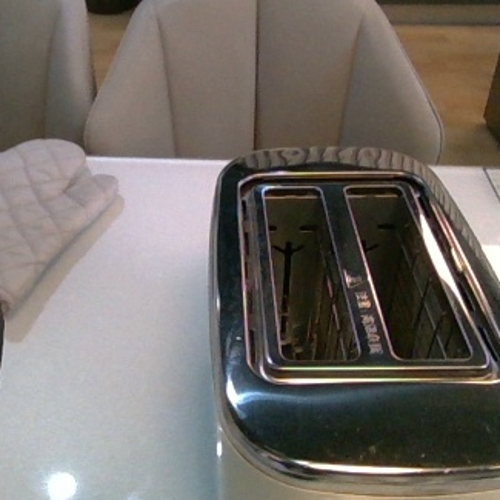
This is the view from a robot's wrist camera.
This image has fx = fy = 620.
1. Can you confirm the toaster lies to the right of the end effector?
yep
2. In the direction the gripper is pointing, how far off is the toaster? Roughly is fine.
0.10 m in the pointing direction.
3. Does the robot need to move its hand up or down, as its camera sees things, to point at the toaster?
The gripper should go down.
